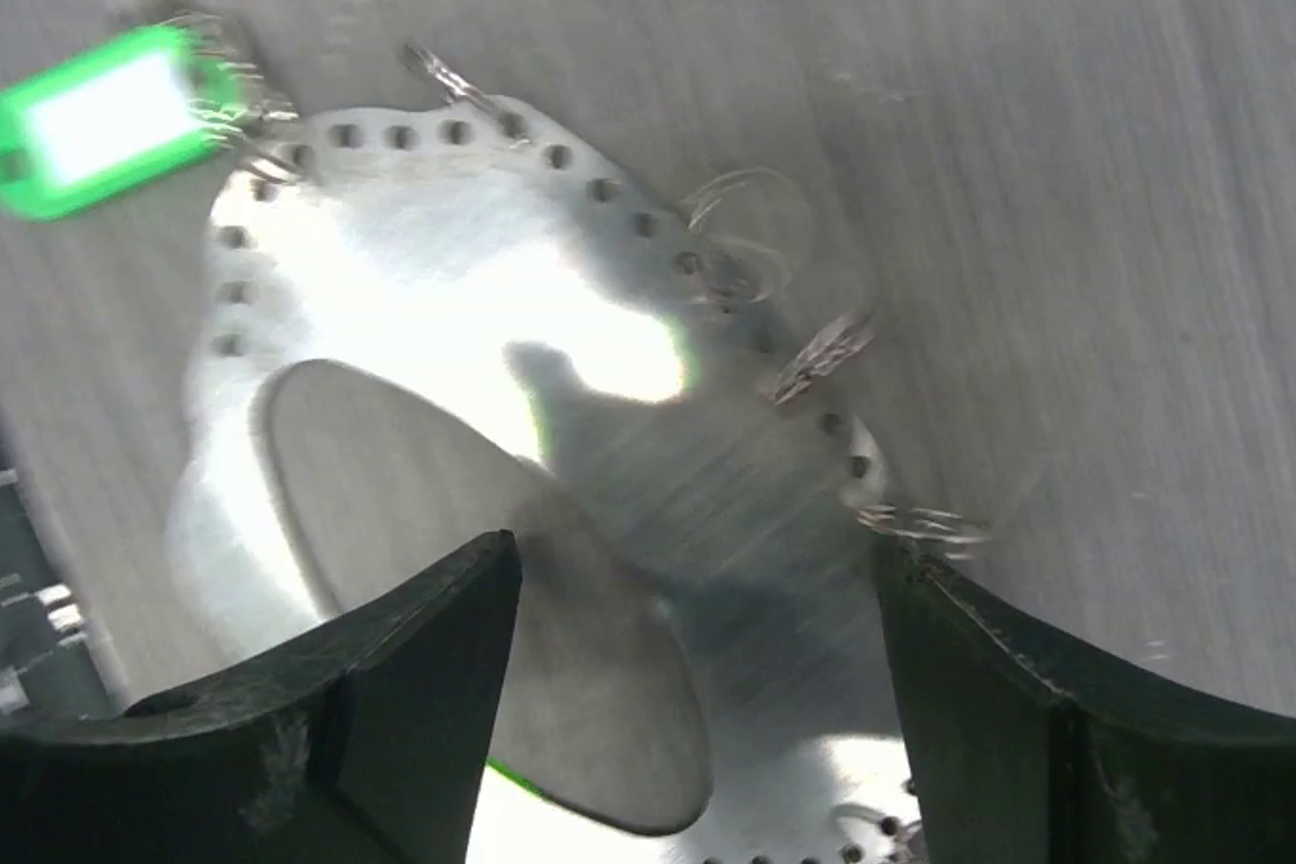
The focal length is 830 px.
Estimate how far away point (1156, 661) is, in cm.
15.7
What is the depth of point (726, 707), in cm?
15.8
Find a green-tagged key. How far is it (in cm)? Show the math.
Pixel: (92, 128)
Edges: (74, 59), (132, 185)
Size in the image = sqrt((132 - 74)^2 + (185 - 59)^2) = 139 px
Physical size: about 2.3 cm
Distance from the camera = focal length * physical size / size in the image = 830 * 2.3 / 139 = 13.7 cm
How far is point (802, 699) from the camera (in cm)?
15.8
